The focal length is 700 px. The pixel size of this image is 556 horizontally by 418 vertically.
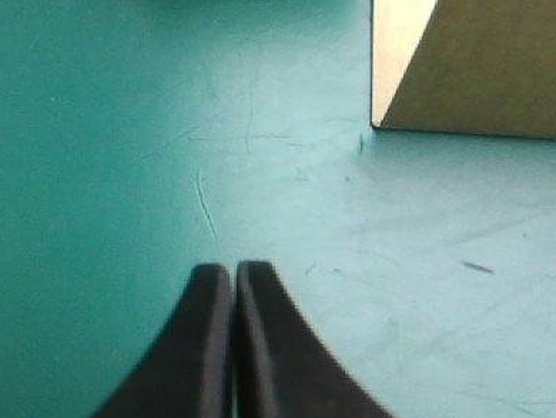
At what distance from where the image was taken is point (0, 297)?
0.217 meters

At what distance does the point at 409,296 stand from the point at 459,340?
0.063 ft

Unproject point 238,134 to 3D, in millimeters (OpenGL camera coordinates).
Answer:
(-13, 25, -234)

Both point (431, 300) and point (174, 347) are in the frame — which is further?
point (431, 300)

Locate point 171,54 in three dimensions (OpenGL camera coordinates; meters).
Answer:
(-0.037, 0.053, -0.237)

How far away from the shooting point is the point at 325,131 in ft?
0.777

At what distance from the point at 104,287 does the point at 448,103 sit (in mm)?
121

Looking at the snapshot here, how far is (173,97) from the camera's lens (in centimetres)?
23.4

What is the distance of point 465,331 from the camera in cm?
22.8

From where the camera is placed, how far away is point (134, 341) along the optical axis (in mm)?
219

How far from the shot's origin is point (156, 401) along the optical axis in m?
0.079

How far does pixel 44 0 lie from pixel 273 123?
0.300ft

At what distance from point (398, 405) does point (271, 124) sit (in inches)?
3.73

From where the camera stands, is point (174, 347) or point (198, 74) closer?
point (174, 347)

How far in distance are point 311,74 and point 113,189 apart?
3.05 inches

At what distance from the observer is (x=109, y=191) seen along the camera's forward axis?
0.227 m

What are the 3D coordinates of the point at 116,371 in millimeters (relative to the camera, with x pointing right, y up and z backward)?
(-49, -49, -216)

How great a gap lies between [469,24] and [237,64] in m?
0.085

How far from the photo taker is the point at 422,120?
23.3 cm

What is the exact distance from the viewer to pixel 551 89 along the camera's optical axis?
0.690 ft

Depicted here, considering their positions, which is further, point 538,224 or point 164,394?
point 538,224
